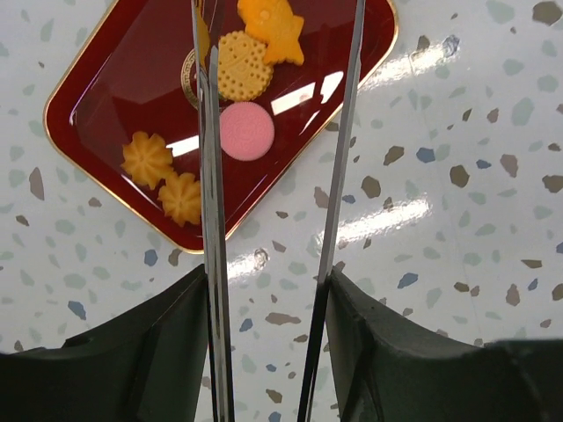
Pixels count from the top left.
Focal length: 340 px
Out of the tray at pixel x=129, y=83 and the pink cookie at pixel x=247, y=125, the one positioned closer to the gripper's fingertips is the pink cookie.
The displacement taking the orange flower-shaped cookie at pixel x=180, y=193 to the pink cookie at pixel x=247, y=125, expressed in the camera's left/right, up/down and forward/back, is 5.4 centimeters to the right, 5.2 centimeters up and 1.0 centimeters back.
